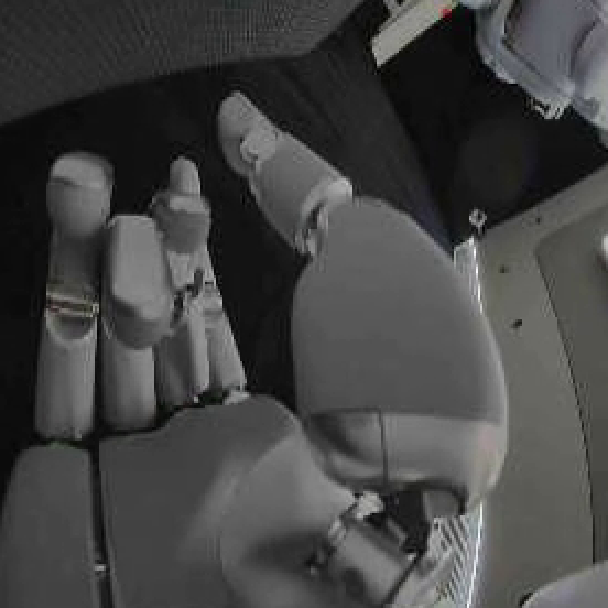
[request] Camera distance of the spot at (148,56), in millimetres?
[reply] 231 mm
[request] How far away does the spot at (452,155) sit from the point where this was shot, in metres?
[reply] 2.422 m
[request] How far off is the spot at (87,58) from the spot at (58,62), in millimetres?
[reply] 29 mm
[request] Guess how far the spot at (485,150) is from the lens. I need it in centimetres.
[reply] 229.6 cm
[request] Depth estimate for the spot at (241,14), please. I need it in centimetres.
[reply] 28.6 cm
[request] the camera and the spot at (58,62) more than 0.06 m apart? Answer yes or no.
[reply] yes
